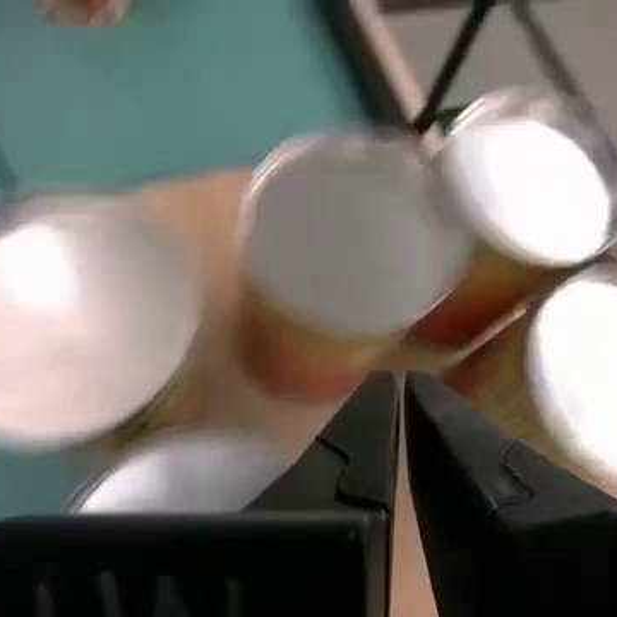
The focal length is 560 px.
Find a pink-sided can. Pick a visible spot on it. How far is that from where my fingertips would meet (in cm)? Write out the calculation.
Where the fingertips would meet: pixel (412, 401), depth ≈ 10.9 cm
Pink-sided can: pixel (530, 179), depth ≈ 19.4 cm
Ahead = object depth - fingertip depth = 19.4 - 10.9 = 8.5 cm
Right of the fingertips ≈ 4.9 cm
Down from the fingertips ≈ -6.3 cm
Straight-line distance = √(ahead² + right² + down²) = √(8.5² + 4.9² + (-6.3)²) = 11.7 cm
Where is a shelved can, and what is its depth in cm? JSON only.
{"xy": [599, 377], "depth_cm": 17.2}
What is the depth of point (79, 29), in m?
0.344
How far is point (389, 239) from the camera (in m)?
0.173
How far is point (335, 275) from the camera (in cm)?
16.3
